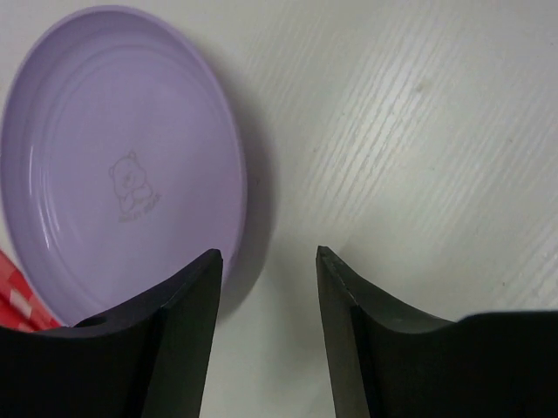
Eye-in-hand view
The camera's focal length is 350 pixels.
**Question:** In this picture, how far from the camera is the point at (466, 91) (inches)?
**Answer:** Approximately 5.8 in.

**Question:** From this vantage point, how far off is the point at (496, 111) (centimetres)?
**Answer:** Approximately 14.2 cm.

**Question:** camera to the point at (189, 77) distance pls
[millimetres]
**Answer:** Approximately 203 mm.

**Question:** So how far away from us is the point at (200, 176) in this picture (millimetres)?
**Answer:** Approximately 205 mm.

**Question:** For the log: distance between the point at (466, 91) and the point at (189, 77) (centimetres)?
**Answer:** Approximately 14.7 cm.

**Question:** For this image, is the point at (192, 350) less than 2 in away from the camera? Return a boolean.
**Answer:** False

